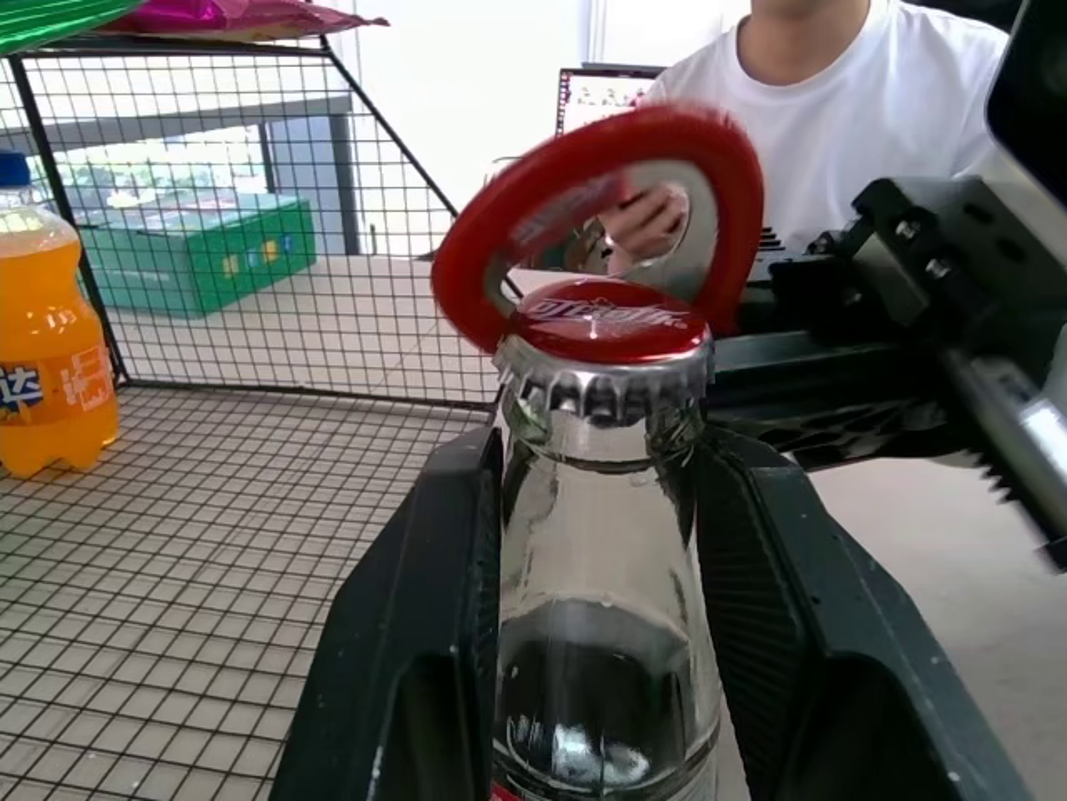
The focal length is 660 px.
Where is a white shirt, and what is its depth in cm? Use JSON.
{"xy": [894, 109], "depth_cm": 60.4}
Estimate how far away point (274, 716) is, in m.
0.225
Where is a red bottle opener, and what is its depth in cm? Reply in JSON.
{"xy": [569, 179], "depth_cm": 6.8}
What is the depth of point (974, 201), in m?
0.122
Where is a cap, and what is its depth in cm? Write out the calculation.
Position in the image: (597, 349)
Endpoints: (497, 350), (711, 350)
Size in the image = 711 - 497 = 214 px
True size ≈ 2.5 cm
Distance = focal length * true size / size in the image = 660 * 2.5 / 214 = 7.7 cm
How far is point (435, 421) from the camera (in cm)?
40.6
